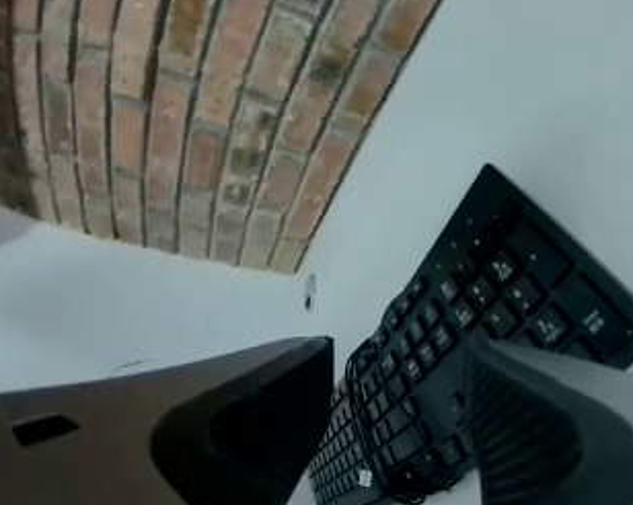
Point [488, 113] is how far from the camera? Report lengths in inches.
8.5 in
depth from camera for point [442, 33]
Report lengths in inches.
11.0 in
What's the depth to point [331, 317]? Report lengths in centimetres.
47.5 cm
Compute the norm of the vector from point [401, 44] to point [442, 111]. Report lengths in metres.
0.138 m
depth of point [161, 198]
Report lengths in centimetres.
52.4 cm
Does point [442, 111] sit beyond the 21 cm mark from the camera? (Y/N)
Y
